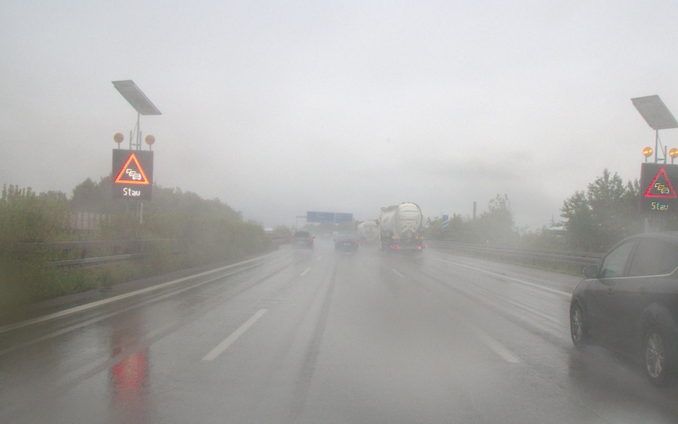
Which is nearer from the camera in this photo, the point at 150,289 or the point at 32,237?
the point at 32,237

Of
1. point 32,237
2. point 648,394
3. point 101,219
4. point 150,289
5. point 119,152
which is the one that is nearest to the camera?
point 648,394

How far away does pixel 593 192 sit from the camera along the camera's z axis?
150 ft

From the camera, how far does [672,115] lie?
2617cm

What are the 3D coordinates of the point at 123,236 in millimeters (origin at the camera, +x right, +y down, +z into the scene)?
(-6605, 717, 22819)

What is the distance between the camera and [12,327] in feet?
38.9

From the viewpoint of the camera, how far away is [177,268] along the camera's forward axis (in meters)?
27.5

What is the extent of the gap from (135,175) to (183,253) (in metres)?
3.73

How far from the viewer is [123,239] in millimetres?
21941

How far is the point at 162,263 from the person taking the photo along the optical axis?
81.8 feet

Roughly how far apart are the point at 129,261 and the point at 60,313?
27.1 feet

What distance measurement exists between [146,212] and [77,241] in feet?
20.9

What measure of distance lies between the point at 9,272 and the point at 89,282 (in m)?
4.48

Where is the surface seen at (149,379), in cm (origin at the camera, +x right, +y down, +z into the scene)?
(-686, 577, 2670)

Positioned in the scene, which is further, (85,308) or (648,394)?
(85,308)

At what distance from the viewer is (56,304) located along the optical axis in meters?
15.6

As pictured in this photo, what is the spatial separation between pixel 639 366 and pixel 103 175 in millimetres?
22355

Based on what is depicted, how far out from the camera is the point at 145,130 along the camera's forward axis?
2706cm

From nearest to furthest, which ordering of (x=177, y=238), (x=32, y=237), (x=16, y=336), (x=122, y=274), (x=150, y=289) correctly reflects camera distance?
(x=16, y=336)
(x=32, y=237)
(x=150, y=289)
(x=122, y=274)
(x=177, y=238)

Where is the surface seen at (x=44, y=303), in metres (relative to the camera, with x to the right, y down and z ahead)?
(-5.88, 1.74, 14.91)

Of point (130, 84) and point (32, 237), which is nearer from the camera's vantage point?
point (32, 237)

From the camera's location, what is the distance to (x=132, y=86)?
26.7 metres

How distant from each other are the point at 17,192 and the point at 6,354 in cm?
837
